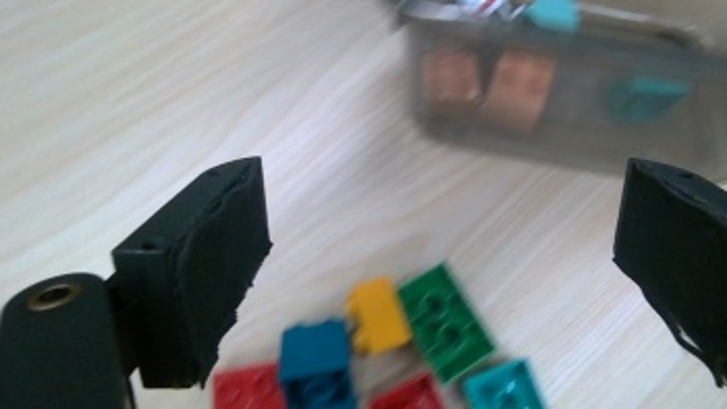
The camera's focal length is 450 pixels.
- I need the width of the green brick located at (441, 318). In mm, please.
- ~31 millimeters
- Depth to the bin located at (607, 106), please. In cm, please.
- ~19.2 centimeters
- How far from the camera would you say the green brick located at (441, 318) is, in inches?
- ~8.6 inches
